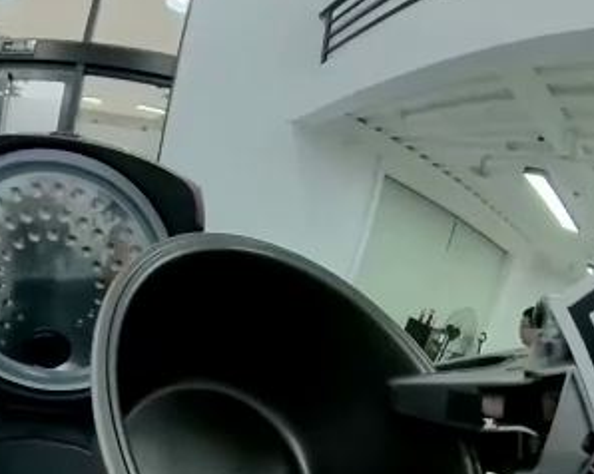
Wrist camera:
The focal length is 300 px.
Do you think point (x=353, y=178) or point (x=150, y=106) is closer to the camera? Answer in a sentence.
That's point (x=150, y=106).

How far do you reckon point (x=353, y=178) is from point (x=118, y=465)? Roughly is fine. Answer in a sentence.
That's roughly 3.7 m.

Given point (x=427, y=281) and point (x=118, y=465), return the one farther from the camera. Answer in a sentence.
Point (x=427, y=281) lies farther out.

